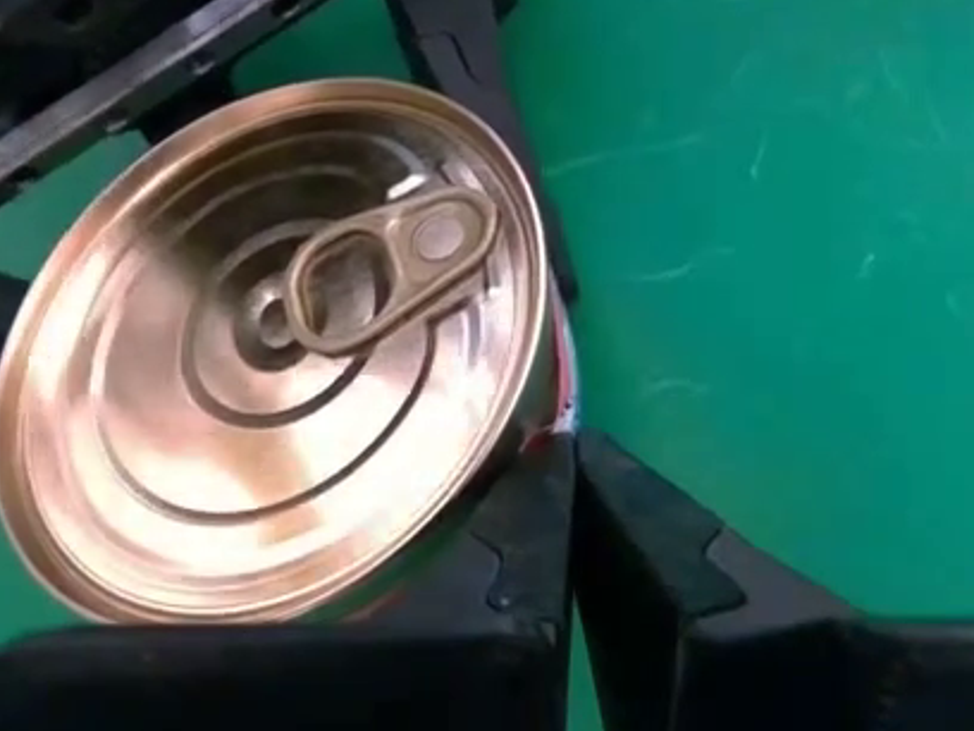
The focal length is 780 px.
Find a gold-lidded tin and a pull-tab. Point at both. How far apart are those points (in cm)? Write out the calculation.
Gold-lidded tin: pixel (225, 467), depth ≈ 11.0 cm
Pull-tab: pixel (430, 232), depth ≈ 11.5 cm
Offset in the image plane ≈ 4.5 cm
Depth offset = 11.5 − 11.0 = 0.5 cm
Distance = √(offset in the image plane² + depth offset²) = √(4.5² + 0.5²) = 4.5 cm
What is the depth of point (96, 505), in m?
0.11
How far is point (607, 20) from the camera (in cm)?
17.5
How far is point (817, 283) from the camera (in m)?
0.14
